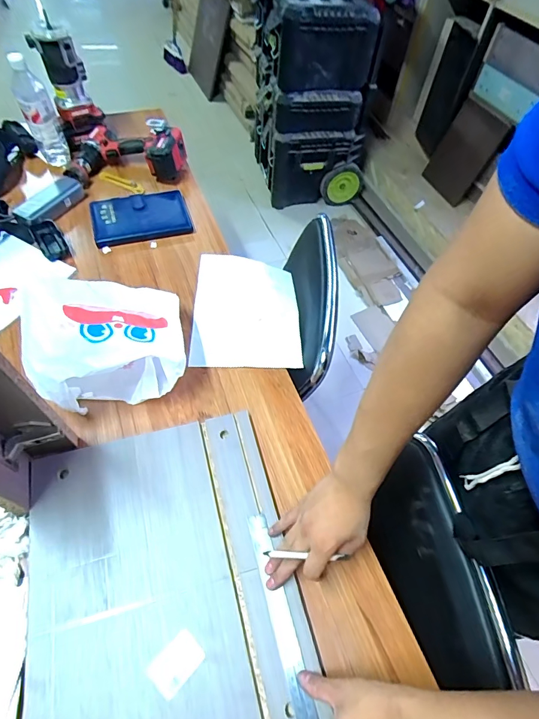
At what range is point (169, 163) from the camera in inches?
37.17

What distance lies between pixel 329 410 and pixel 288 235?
100.5 cm

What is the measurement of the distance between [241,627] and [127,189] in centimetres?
93.6

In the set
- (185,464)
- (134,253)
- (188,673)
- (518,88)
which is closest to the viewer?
(188,673)

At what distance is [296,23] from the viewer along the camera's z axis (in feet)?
4.92

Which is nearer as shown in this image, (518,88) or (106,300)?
(106,300)

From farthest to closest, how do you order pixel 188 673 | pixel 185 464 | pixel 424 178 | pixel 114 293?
pixel 424 178 > pixel 114 293 > pixel 185 464 > pixel 188 673

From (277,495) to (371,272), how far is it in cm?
144.9

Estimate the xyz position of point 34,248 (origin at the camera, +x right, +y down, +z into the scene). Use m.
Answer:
(-0.489, -0.230, 0.818)

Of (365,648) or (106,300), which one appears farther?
(106,300)

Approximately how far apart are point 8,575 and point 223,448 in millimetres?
320

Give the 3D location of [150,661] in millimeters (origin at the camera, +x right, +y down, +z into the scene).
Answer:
(-141, 357, 452)

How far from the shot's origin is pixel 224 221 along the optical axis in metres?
1.91

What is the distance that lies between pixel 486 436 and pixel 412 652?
0.29 meters

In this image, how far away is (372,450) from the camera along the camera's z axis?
0.43 metres

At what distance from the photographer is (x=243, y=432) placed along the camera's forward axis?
2.061 feet

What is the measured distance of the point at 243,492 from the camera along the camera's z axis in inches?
22.71

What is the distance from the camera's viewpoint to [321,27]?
1.50 m

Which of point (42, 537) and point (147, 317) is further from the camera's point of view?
point (147, 317)

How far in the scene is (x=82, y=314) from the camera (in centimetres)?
57.8

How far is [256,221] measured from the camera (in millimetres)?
1956

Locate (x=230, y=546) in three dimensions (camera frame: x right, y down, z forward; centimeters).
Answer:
(-5.5, 26.0, 53.4)

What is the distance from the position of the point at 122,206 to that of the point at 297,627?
0.88m
